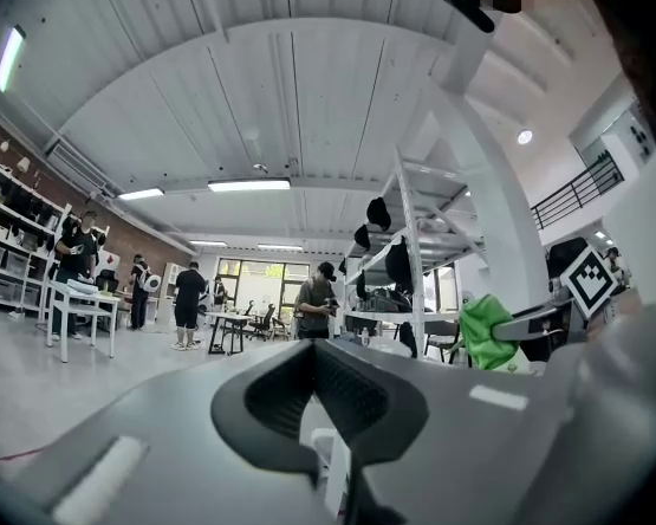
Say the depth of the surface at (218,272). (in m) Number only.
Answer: 4.66
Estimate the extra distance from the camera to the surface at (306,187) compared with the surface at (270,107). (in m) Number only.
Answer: 1.02
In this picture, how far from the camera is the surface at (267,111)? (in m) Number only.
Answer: 1.46
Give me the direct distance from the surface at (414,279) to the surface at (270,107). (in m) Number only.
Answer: 2.05
